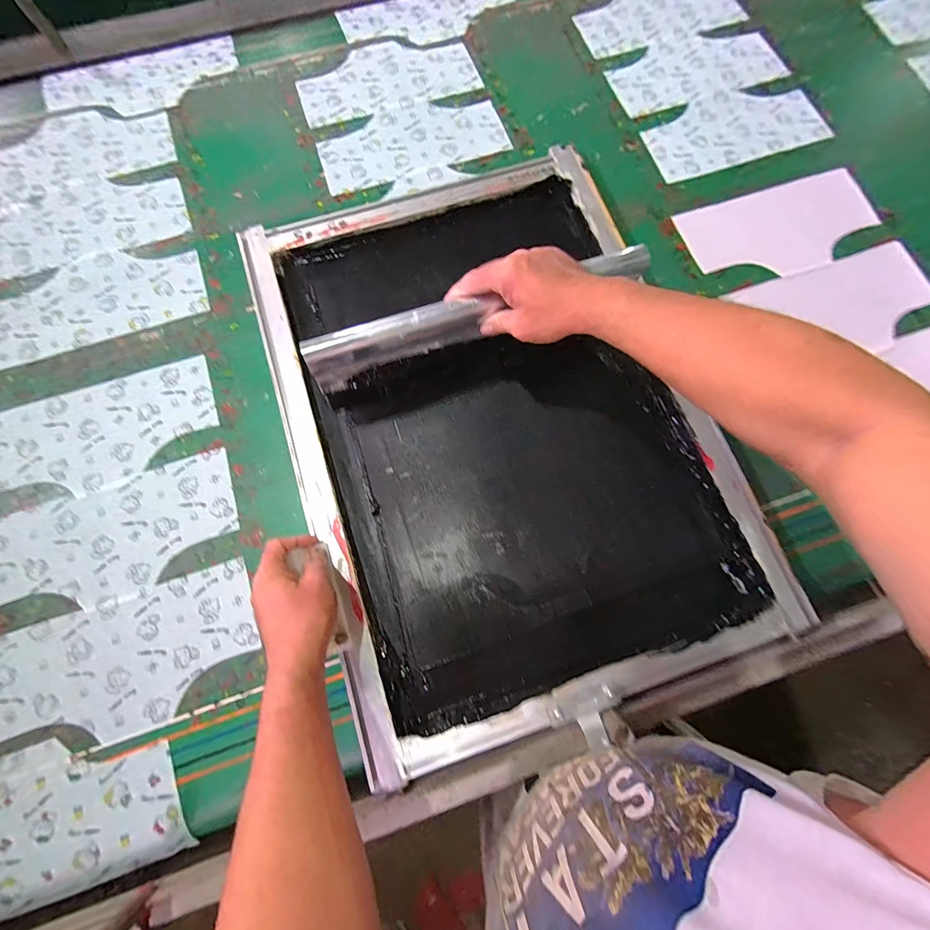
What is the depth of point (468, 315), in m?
0.43
